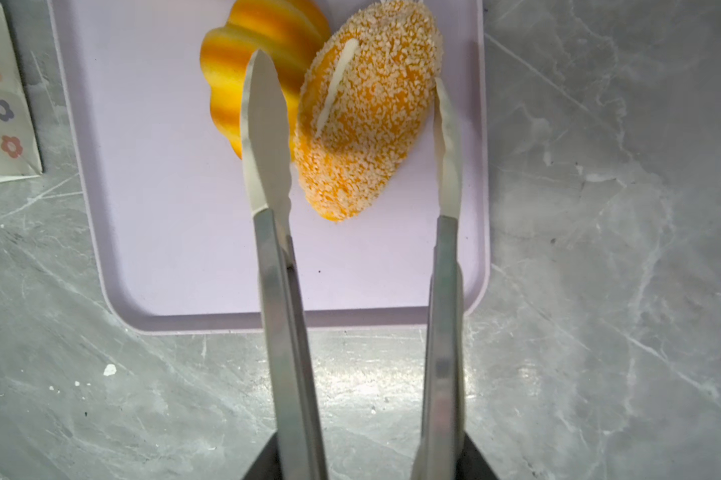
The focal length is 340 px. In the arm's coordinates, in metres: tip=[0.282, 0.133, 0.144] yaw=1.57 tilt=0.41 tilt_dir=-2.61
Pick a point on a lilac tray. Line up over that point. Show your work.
Lilac tray: pixel (169, 215)
Where the gripper would land: (406, 313)
Offset right in the picture ≈ -0.167 m
Offset up in the picture ≈ 0.059 m
Picture right, in the arm's axes = (cos(yaw), sin(yaw)) = (cos(1.57), sin(1.57)) = (0.001, 1.000)
Picture up, in the arm's axes = (-sin(yaw), cos(yaw)) = (-1.000, 0.001)
Move = offset right * picture right + offset up * picture up = -0.167 * (0.001, 1.000) + 0.059 * (-1.000, 0.001) = (-0.059, -0.167) m
Goal = tip + move = (0.282, 0.133) + (-0.059, -0.167) = (0.223, -0.034) m
Distance to move = sqrt((-0.059)^2 + (-0.167)^2) = 0.177 m
Lined up already (within 0.02 m)? 0.177 >= 0.02, so no
